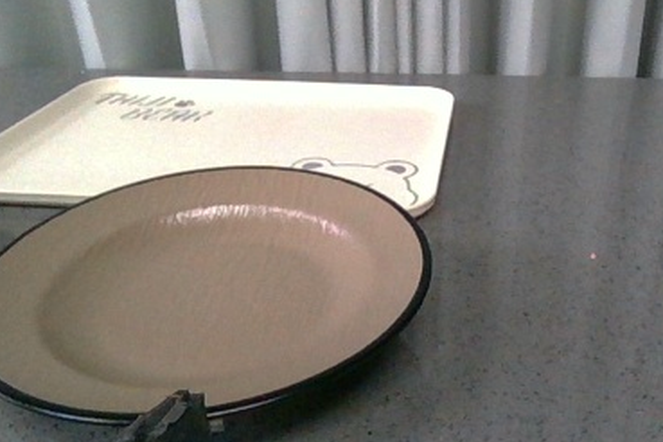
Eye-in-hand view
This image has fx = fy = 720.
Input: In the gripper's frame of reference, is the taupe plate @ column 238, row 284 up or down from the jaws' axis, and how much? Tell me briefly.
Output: Go 14.0 cm down.
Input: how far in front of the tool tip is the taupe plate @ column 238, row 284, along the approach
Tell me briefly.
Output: Something like 25.3 cm.
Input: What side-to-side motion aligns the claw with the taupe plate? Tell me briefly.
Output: Close to 11.1 cm to the left.
